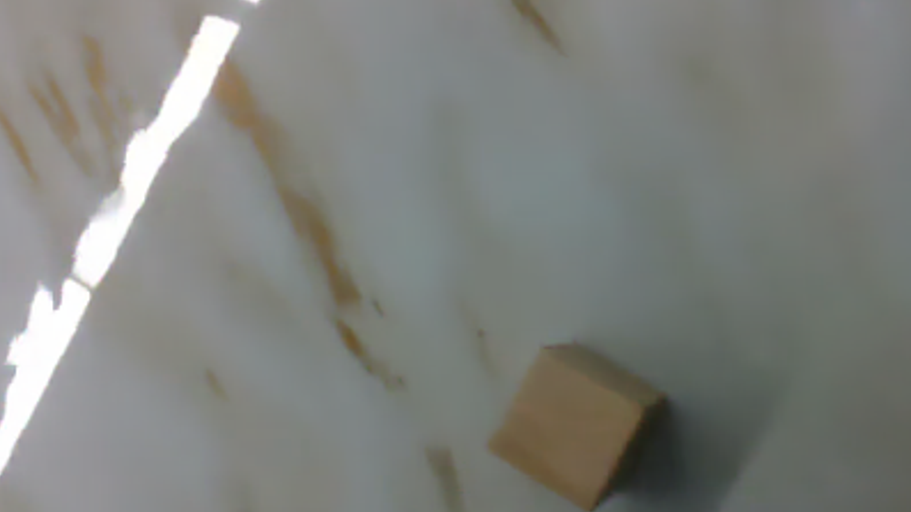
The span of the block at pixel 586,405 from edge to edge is 3.1cm.
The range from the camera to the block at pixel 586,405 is 25.4cm.
